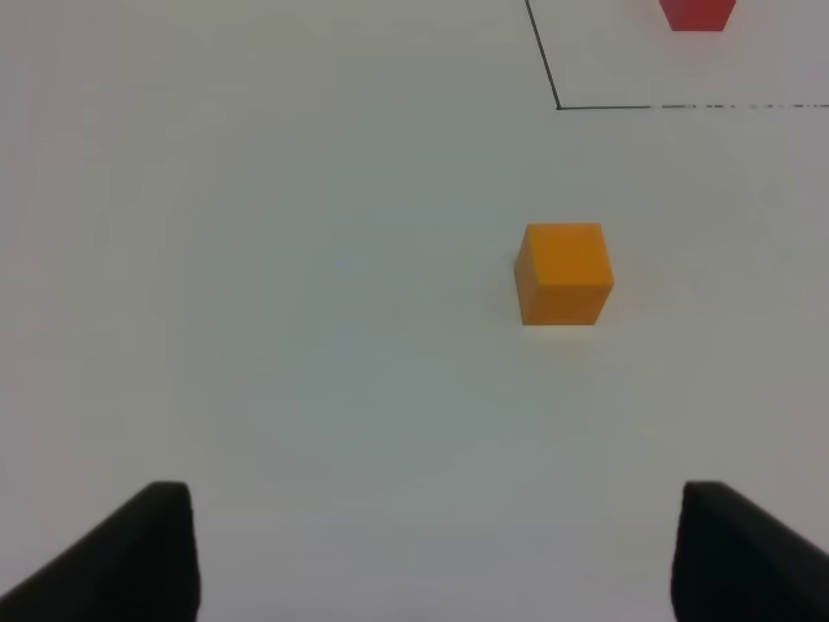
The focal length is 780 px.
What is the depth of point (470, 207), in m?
0.461
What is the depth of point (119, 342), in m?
0.388
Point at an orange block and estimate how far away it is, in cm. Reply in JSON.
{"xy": [564, 274], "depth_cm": 39.1}
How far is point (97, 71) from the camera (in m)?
0.496
